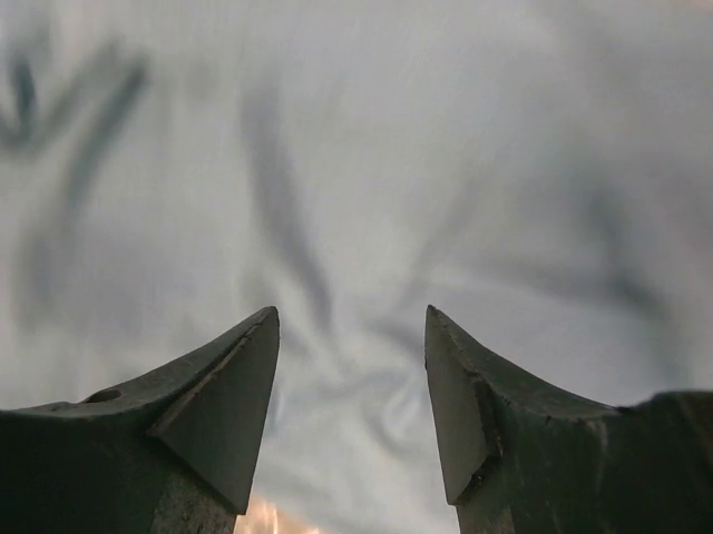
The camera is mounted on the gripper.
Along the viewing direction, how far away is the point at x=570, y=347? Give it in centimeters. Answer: around 22.4 cm
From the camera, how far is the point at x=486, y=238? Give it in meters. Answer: around 0.221 m
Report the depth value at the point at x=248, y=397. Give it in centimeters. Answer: around 11.2 cm
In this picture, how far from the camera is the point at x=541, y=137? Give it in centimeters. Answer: around 20.5 cm
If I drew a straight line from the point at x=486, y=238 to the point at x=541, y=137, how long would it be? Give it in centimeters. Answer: around 5.4 cm
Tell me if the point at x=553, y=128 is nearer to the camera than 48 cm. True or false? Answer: true
